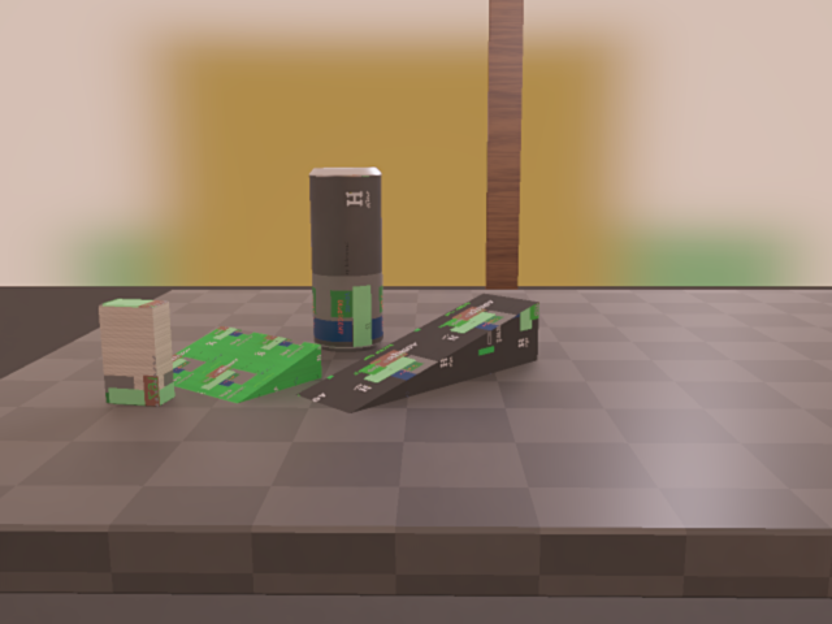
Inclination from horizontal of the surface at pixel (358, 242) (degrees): 90 deg
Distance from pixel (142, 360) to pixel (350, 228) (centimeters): 18.1 cm
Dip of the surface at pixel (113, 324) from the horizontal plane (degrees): 90 deg
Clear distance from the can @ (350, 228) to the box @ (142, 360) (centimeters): 13.9 cm
